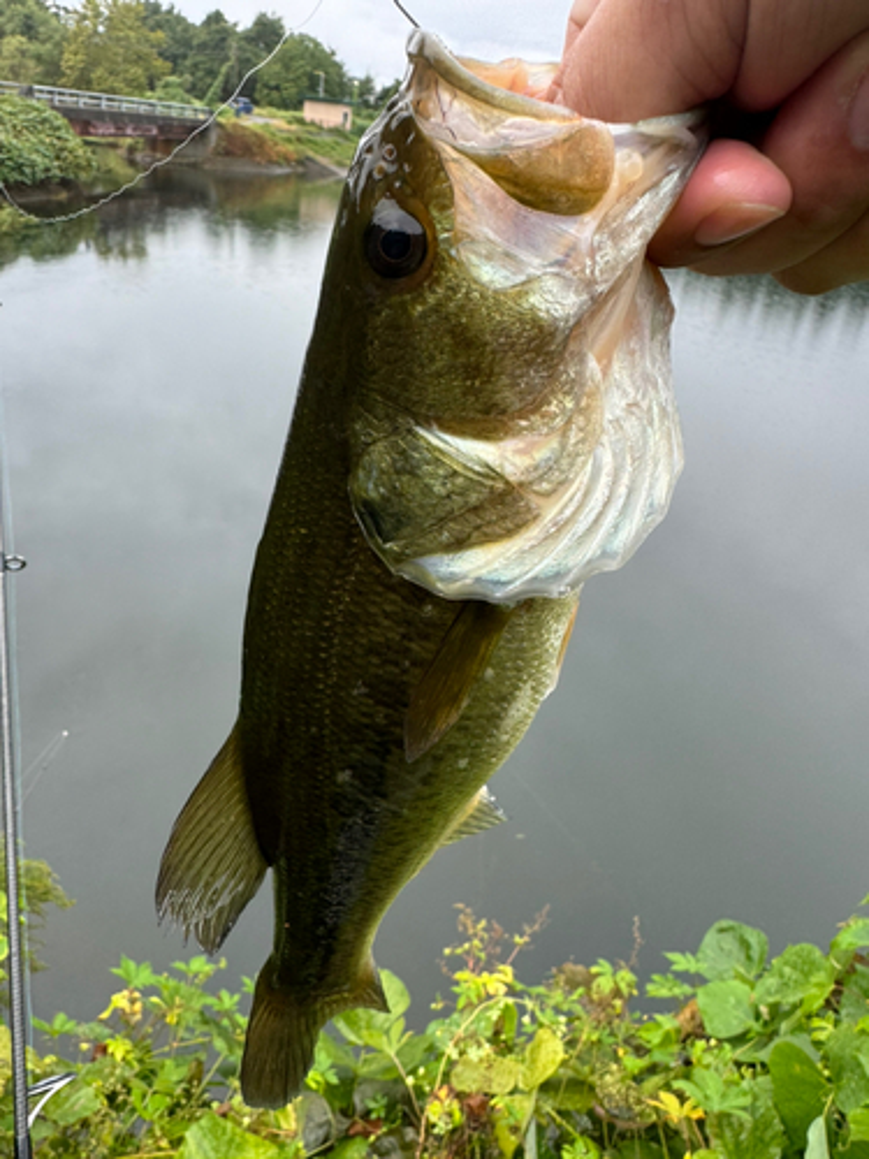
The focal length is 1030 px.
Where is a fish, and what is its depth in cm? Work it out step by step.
Position in the image: (436, 513)
Edges: (251, 1097), (548, 68)
Apparent size = √((548 − 251)² + (1097 − 68)²) = 1071 px
Actual size ≈ 24.0 cm
Distance = focal length × actual size ÷ apparent size = 1030 × 24.0 ÷ 1071 = 23.1 cm
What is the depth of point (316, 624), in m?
0.26
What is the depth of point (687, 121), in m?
0.21
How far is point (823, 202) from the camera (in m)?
0.22
